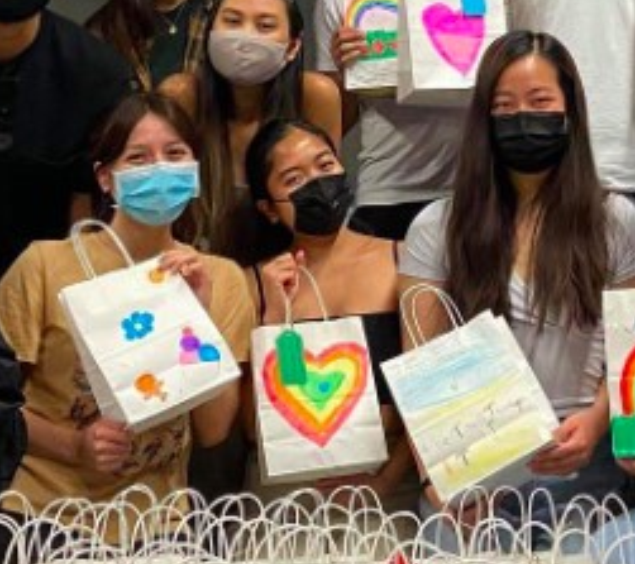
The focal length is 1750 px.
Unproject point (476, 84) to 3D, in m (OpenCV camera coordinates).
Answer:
(0.34, -0.42, 3.69)

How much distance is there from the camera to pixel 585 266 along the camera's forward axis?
141 inches

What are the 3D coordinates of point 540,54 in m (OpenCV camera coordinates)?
(0.47, -0.48, 3.65)

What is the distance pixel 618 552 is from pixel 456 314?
27.2 inches

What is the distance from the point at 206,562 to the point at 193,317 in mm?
1062

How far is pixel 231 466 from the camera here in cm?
413

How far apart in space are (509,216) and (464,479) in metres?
0.68

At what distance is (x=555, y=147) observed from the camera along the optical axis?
11.9 ft

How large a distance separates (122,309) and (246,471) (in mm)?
829

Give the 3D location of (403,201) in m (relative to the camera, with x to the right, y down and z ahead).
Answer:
(0.21, -0.19, 4.18)

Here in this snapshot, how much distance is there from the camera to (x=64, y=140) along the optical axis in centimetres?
380

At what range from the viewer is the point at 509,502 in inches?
143

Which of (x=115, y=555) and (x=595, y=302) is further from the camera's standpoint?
(x=595, y=302)

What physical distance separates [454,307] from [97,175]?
82 centimetres

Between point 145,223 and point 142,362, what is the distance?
0.44m

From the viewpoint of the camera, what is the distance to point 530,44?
367 cm

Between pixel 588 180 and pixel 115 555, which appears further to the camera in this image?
pixel 588 180

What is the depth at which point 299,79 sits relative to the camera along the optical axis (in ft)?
13.7

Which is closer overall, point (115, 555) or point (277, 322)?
point (115, 555)

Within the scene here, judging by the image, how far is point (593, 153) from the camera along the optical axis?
12.6 ft

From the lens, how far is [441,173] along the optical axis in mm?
4152
